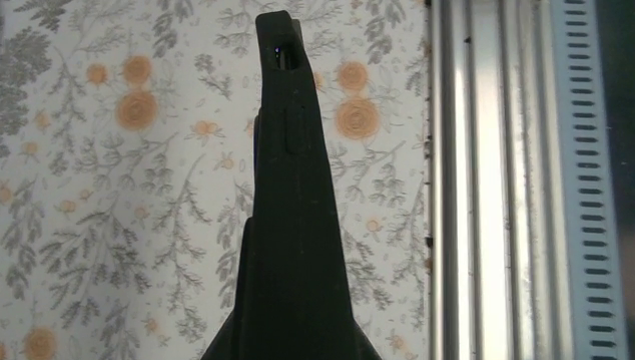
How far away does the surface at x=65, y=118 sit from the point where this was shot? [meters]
0.386 meters
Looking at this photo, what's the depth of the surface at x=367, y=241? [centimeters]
37.5 centimeters
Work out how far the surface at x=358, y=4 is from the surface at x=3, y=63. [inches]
13.8 inches
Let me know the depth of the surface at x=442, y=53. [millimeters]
406 millimeters
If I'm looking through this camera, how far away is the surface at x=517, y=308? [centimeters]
36.4 centimeters
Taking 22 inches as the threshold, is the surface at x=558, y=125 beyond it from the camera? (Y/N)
N
